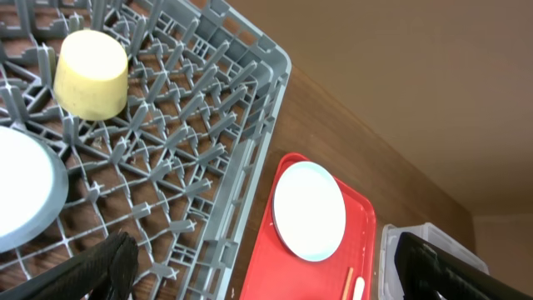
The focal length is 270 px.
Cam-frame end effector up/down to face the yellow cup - Up.
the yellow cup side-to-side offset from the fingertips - Left by 17 centimetres.
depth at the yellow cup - 26 centimetres.
